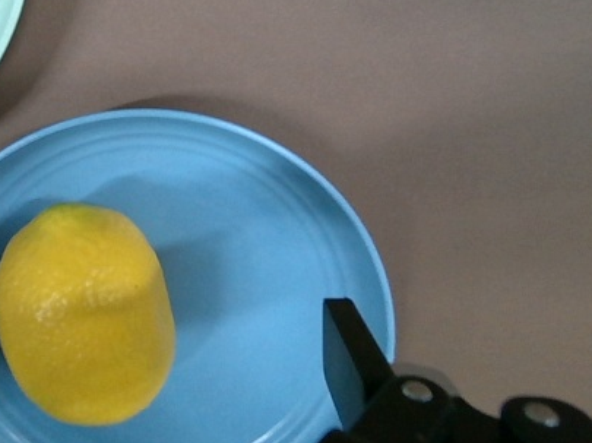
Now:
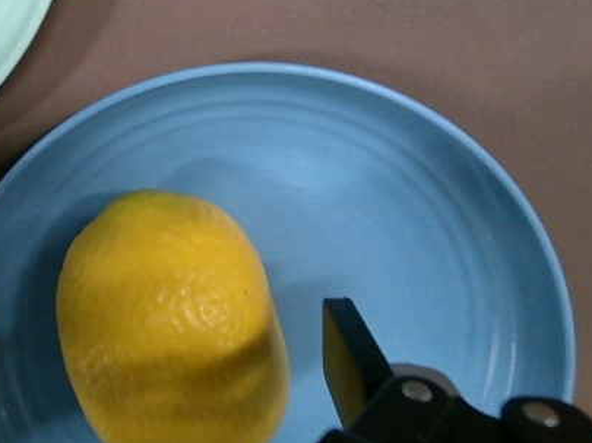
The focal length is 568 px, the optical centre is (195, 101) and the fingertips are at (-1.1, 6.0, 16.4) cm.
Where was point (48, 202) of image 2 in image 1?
out of view
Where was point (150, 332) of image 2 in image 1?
[60, 311]
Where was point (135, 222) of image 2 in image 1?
[57, 229]
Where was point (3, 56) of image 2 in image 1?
out of view
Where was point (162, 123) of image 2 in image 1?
[90, 148]
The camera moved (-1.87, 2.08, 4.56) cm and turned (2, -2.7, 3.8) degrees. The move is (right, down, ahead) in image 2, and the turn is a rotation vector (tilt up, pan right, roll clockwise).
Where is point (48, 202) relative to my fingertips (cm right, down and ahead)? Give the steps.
Match in image 1: out of view, so can't triangulate
Depth by eye ≈ 17.8 cm
Right of the camera = (x - centre x) × depth / focal length = (48 - 195) × 17.8 / 568 = -4.6 cm
Down from the camera = (y - centre y) × depth / focal length = (202 - 101) × 17.8 / 568 = 3.2 cm
From the fingertips = (right, down, depth) - fingertips = (-4.6, 3.2, 17.8) - (-1.1, 6.0, 16.4) = (-3.5, -2.8, 1.4) cm
Between the fingers? no
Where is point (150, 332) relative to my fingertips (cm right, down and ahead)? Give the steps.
Match in image 1: (60, 311)
Lens distortion: small
With the camera's turn undone = (60, 311) rotated by (-2, 2.7, -3.8) degrees = (101, 339)
Parallax in x = 101 - 150 = -49 px
Pixels from centre = 101 - 195 = -94 px
Depth = (focal length × move right - pixels from centre × move ahead) / parallax = (568 × (-1.87) - (-94) × 4.56) / (-49) = (-1062.16 - (-428.64)) / (-49) = -633.52 / (-49) = 12.9 cm
Right of the camera = (x - centre x) × depth / focal length = (150 - 195) × 12.9 / 568 = -1.0 cm
Down from the camera = (y - centre y) × depth / focal length = (332 - 101) × 12.9 / 568 = 5.2 cm
From the fingertips = (right, down, depth) - fingertips = (-1.0, 5.2, 12.9) - (-1.1, 6.0, 16.4) = (0.1, -0.8, -3.5) cm
Between the fingers? maybe
